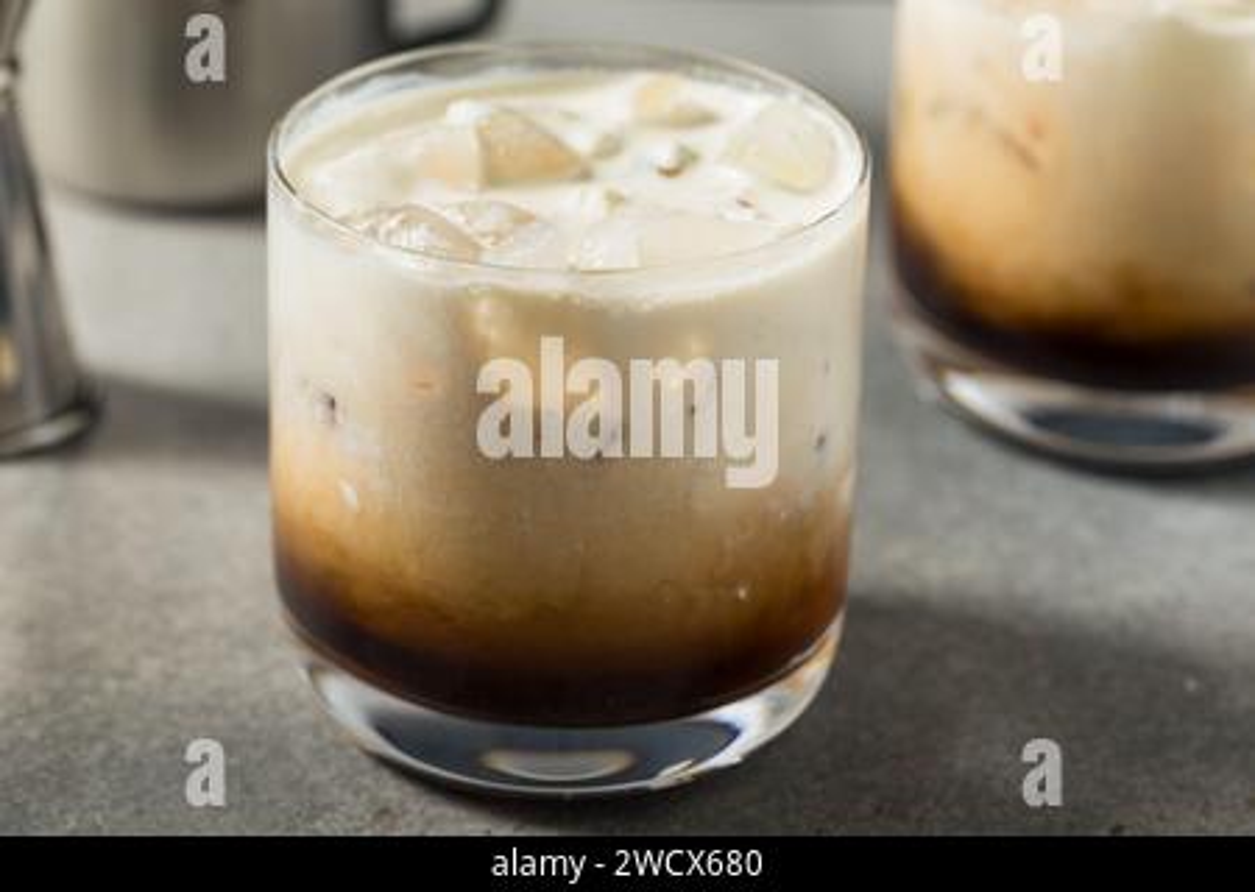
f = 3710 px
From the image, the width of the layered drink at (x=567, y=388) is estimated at 3.3 in.
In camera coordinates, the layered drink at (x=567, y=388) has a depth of 20.2 in.
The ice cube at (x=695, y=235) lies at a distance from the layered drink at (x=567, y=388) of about 1.2 in.
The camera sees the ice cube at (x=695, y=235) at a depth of 20.6 in.
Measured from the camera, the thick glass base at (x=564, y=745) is 21.2 in away.
